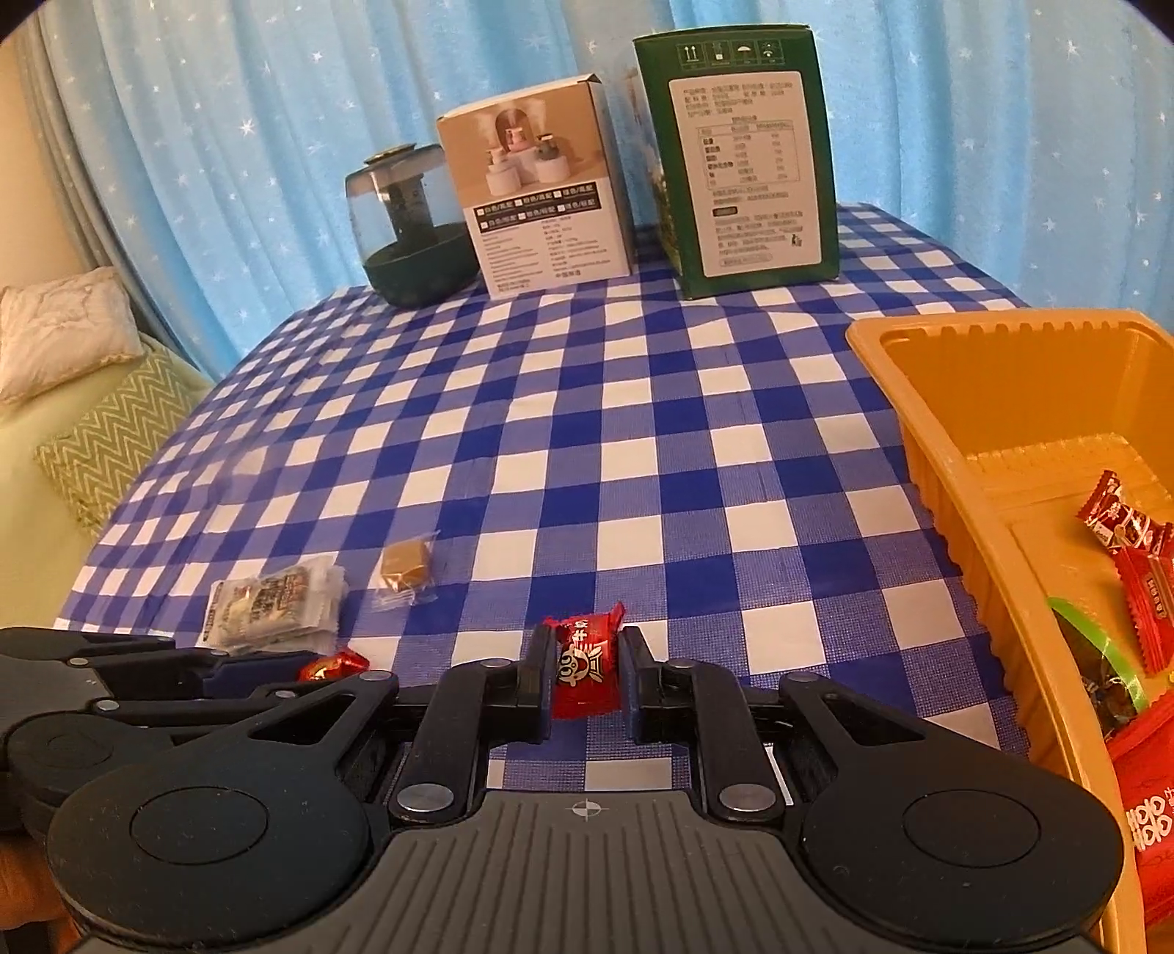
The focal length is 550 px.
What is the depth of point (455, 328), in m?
0.448
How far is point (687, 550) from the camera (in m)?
0.221
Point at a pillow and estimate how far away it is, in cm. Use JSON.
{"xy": [116, 428], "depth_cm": 84.3}
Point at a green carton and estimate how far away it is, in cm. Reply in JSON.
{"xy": [731, 114], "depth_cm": 28.7}
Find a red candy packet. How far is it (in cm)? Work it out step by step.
Location: (588, 654)
Opposite edges: (585, 615), (592, 715)
Apparent size = sqrt((592 - 585)^2 + (715 - 615)^2) = 100 px
Actual size: about 2.6 cm
Distance from the camera = focal length * actual size / apparent size = 550 * 2.6 / 100 = 14.3 cm
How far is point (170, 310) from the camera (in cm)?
103.0
